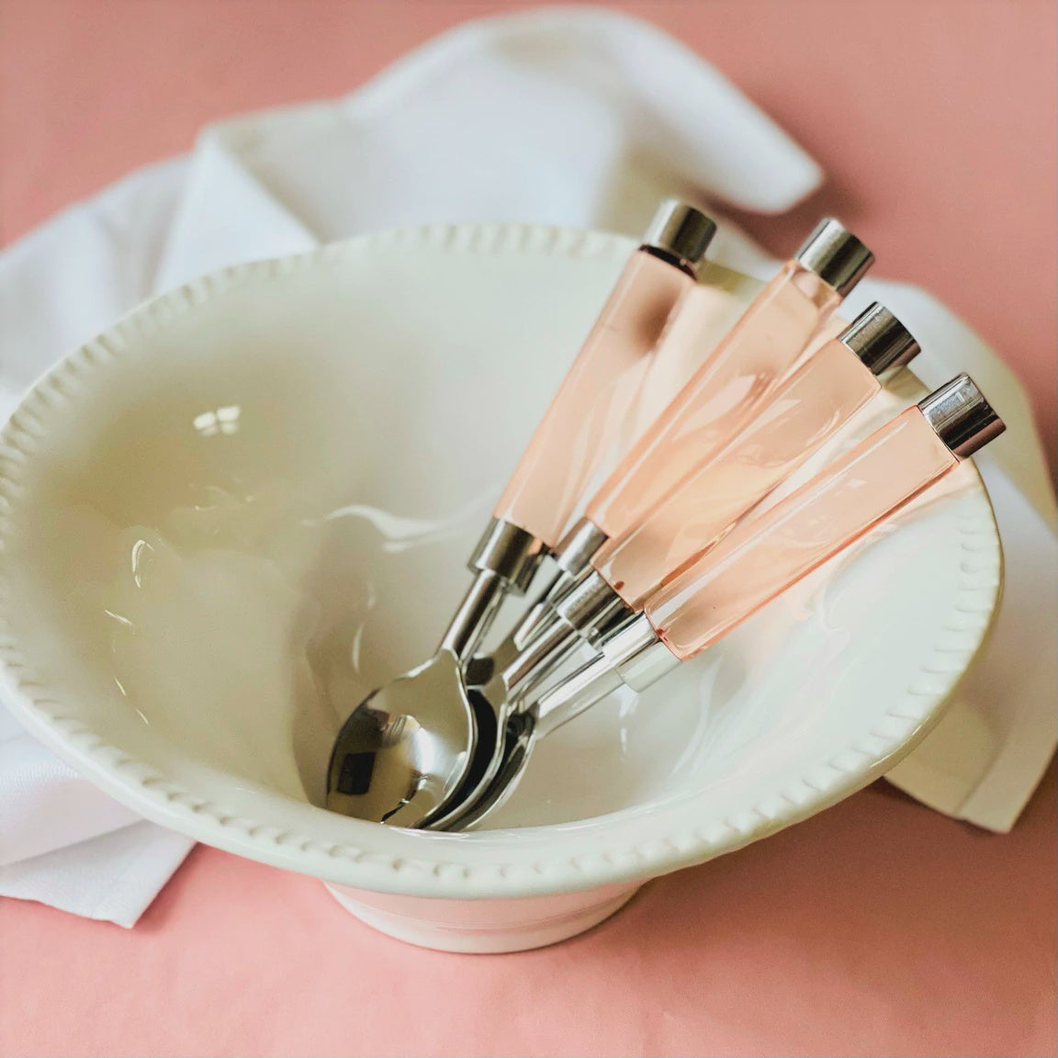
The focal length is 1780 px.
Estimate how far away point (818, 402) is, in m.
0.367
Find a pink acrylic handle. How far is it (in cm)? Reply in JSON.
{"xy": [799, 534], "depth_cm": 35.5}
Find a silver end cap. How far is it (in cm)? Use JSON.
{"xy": [962, 416], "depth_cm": 34.3}
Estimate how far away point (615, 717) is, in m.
0.403
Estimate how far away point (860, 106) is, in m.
0.519
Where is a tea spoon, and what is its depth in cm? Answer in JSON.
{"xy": [526, 523], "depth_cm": 39.2}
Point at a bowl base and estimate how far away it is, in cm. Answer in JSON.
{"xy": [486, 917], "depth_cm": 35.4}
